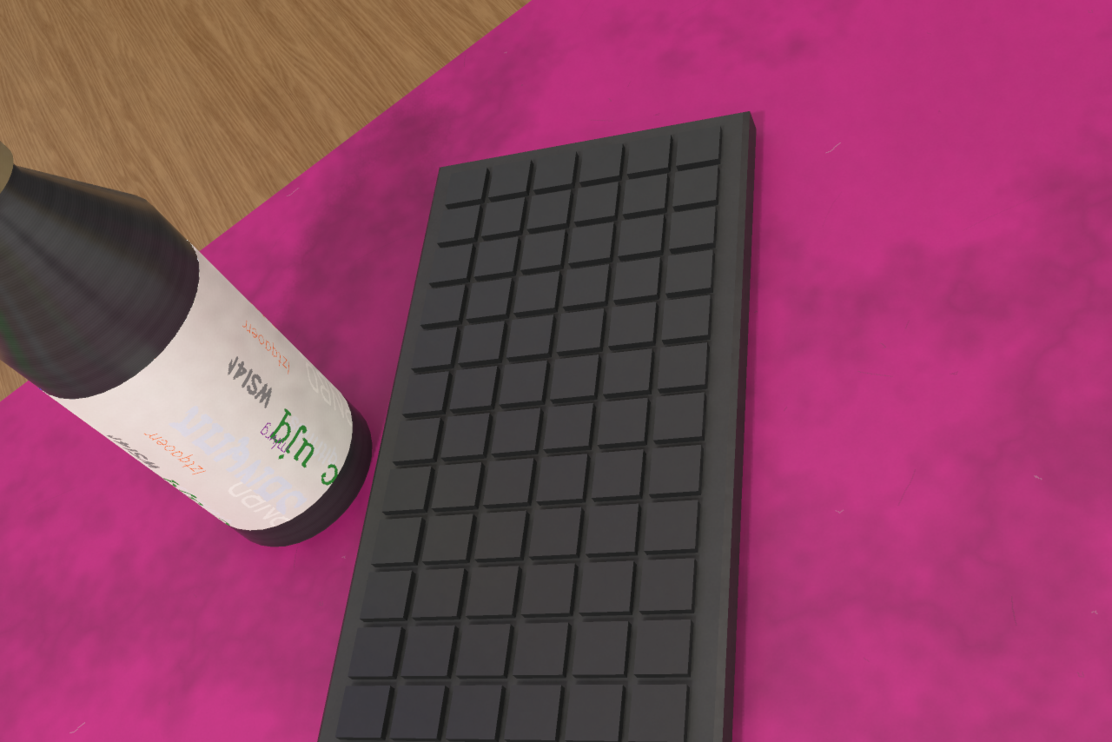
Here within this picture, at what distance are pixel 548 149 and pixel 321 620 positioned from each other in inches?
7.85

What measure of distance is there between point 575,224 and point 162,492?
0.635ft

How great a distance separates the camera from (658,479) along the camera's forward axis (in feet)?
1.243

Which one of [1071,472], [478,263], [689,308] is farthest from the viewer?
[478,263]

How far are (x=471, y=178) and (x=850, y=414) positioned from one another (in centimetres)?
18.4

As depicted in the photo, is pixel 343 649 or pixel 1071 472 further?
pixel 343 649

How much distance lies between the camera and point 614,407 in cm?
39.9

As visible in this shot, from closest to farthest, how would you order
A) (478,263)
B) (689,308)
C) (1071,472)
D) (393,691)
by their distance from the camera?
(1071,472) → (393,691) → (689,308) → (478,263)

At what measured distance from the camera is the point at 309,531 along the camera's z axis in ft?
1.433

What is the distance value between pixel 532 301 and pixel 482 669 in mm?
135

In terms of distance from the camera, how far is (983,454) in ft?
1.187

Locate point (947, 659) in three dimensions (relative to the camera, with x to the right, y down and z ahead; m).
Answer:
(0.108, 0.079, 0.335)

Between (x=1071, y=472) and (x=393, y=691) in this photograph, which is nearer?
(x=1071, y=472)

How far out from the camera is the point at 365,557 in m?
0.409

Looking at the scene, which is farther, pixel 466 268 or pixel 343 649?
pixel 466 268

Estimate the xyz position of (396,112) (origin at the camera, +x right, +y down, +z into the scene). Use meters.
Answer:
(-0.072, -0.117, 0.550)

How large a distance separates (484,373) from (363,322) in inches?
3.21

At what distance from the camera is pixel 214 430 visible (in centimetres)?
38.4

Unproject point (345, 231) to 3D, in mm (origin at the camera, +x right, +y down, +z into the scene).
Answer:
(-90, -60, 521)

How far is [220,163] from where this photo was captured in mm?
2135

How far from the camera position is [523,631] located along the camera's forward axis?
36.9 centimetres

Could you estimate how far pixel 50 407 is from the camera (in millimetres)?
532

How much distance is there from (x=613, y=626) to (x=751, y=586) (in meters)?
0.044
